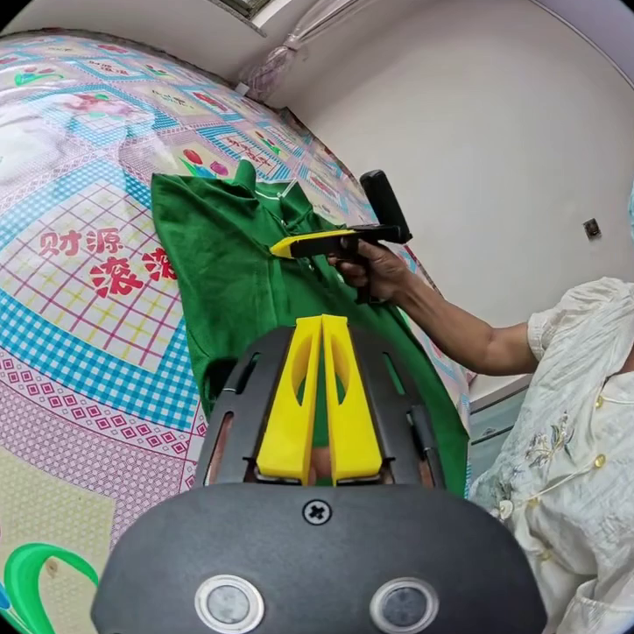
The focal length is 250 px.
Operator: how about the point at (250, 490), is it farther than 8 centimeters from the camera
Answer yes or no.
Robot: no
Operator: distance from camera to the point at (312, 304) in cm?
Robot: 42.3
Operator: I'd like the distance from the camera to the point at (478, 235). Answer in cm.
Robot: 123.1
Operator: Distance of the point at (224, 225) from the lens in cm?
Robot: 37.2
